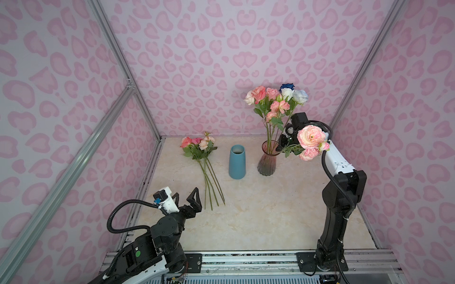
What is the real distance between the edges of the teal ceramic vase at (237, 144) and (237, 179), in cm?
23.1
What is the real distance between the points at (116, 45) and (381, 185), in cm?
138.2
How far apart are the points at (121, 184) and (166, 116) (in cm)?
48.2
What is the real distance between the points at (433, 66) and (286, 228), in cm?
83.4
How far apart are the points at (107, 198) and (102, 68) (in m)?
0.567
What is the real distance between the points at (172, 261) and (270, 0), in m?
1.080
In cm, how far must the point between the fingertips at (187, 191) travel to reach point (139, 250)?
24.2
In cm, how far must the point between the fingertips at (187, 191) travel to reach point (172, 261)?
25.0
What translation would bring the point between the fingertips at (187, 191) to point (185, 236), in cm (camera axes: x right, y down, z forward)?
-4.4, 24.2, 14.1
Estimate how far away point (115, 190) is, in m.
0.847
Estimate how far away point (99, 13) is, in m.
0.710
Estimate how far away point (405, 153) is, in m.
0.720
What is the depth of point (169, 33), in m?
0.800
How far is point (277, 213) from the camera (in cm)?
88.8
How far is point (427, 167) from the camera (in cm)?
63.7
